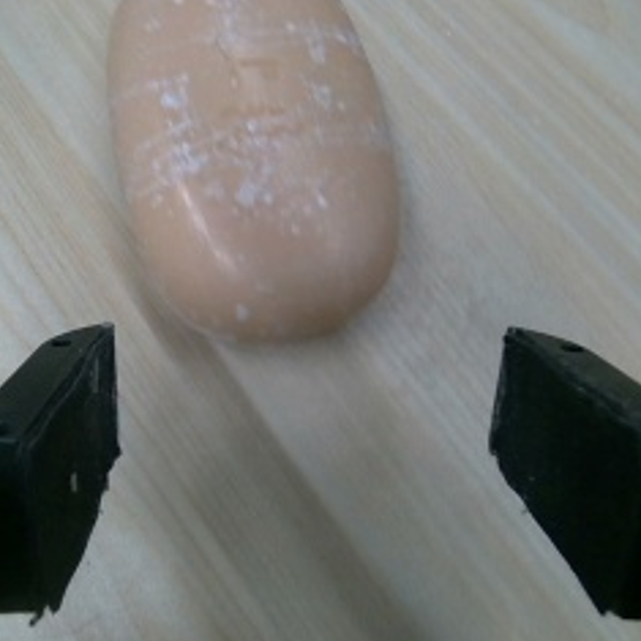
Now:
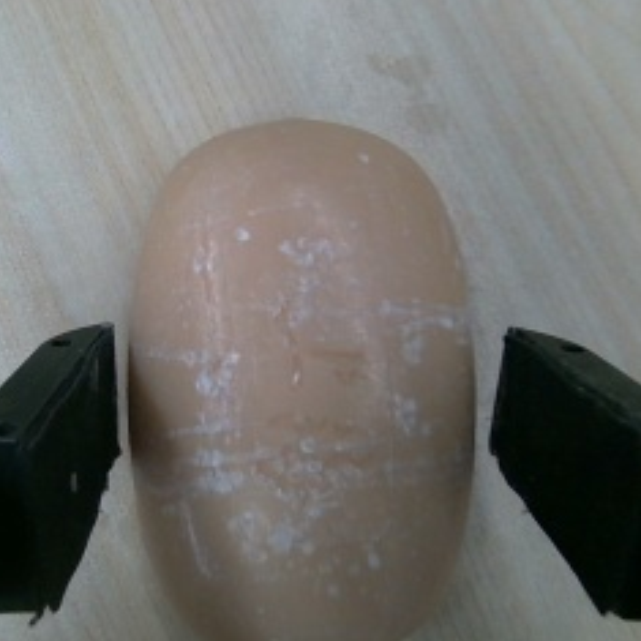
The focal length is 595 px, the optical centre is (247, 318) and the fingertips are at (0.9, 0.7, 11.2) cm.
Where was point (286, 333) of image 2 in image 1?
[221, 53]
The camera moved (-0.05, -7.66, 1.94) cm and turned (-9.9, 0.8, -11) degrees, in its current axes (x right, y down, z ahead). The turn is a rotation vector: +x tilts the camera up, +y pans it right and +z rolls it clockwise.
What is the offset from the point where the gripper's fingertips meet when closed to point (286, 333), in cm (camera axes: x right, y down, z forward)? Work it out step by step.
In image 1: (221, 53)
Lens distortion: small
With the camera's turn undone = (221, 53) rotated by (9.9, -0.8, 11) degrees = (276, -82)
Parallax in y = -82 - 333 = -415 px
Pixels from centre = -82 - 318 = -400 px
Depth = (focal length × move down - pixels from centre × move ahead) / parallax = (595 × (-7.66) - (-400) × 1.94) / (-415) = (-4557.7 - (-776)) / (-415) = -3781.7 / (-415) = 9.1 cm
Right of the camera = (x - centre x) × depth / focal length = (286 - 247) × 9.1 / 595 = 0.6 cm
Down from the camera = (y - centre y) × depth / focal length = (333 - 318) × 9.1 / 595 = 0.2 cm
Offset = (right, down, depth) - fingertips = (0.6, 0.2, 9.1) - (0.9, 0.7, 11.2) = (-0.3, -0.5, -2.1) cm
Between the fingers? maybe
